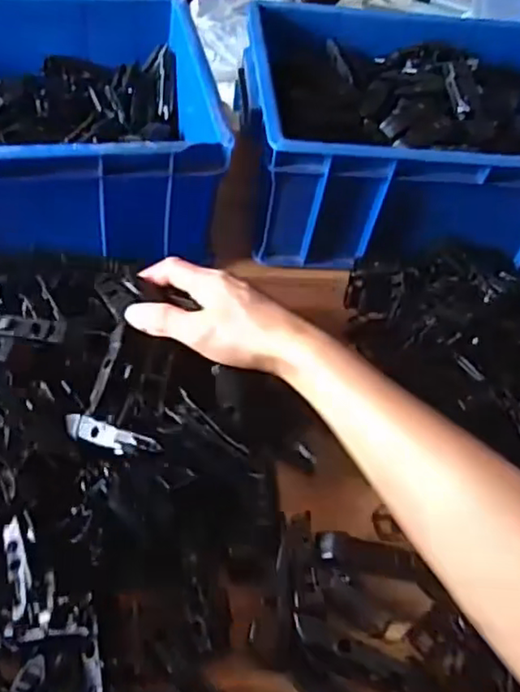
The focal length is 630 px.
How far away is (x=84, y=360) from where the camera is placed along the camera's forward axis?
418mm

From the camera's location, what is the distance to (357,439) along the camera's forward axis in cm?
35.7

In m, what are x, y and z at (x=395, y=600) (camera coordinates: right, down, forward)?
(0.078, 0.147, 0.384)

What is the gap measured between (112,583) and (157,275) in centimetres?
20.2

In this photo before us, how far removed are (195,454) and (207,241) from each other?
0.209 m

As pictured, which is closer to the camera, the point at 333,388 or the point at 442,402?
the point at 333,388

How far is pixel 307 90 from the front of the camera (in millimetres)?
594

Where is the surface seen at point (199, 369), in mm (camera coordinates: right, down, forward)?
(-41, 14, 413)

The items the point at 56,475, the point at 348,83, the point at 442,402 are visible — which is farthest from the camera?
the point at 348,83

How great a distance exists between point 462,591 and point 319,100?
45.1 centimetres

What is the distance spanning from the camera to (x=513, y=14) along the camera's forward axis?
0.918 m

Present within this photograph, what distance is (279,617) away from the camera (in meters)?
0.357

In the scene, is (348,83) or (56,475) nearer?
(56,475)

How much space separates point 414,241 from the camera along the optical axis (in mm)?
535

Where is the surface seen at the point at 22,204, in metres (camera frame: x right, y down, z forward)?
(-0.233, -0.139, 0.591)

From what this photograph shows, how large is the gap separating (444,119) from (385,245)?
5.40 inches

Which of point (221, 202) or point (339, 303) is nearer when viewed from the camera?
point (339, 303)

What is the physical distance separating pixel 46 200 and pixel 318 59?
0.299 m

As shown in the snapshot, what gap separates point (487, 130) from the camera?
0.574 meters

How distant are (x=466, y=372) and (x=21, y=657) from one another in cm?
33.1

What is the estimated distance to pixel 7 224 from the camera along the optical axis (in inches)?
22.26

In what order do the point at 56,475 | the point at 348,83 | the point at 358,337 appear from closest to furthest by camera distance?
1. the point at 56,475
2. the point at 358,337
3. the point at 348,83

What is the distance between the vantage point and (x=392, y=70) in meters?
0.616
